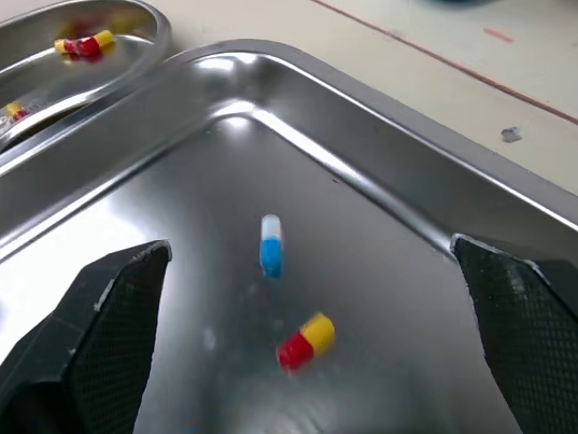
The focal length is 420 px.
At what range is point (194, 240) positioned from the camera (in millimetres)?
164

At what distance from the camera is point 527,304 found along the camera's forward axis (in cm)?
7.3

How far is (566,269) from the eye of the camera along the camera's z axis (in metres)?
0.07

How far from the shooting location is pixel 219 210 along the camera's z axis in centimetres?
17.2

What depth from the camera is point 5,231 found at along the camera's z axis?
6.69 inches

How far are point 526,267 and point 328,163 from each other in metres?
0.11

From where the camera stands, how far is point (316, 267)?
0.497 ft

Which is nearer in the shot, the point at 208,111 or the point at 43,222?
the point at 43,222

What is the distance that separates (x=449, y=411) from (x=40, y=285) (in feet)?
0.49

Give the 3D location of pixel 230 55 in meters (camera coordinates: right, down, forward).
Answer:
(-0.027, -0.075, 0.196)

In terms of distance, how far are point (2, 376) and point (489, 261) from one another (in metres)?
0.09

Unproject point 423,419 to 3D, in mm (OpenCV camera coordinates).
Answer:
(38, 57, 119)

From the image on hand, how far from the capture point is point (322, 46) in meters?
0.23

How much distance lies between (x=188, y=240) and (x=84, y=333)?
104 millimetres

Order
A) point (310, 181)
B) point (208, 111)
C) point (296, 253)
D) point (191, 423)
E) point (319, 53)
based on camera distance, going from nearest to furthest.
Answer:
point (191, 423) < point (296, 253) < point (310, 181) < point (208, 111) < point (319, 53)

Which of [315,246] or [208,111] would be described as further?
[208,111]

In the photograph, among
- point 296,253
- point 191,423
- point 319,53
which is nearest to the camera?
point 191,423

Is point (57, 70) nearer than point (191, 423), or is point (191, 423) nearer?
point (191, 423)

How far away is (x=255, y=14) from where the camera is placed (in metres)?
0.26

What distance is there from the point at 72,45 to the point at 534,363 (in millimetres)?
282

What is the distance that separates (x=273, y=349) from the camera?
0.14m

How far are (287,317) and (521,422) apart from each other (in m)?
0.08

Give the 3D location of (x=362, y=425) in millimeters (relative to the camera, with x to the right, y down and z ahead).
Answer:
(21, 60, 119)
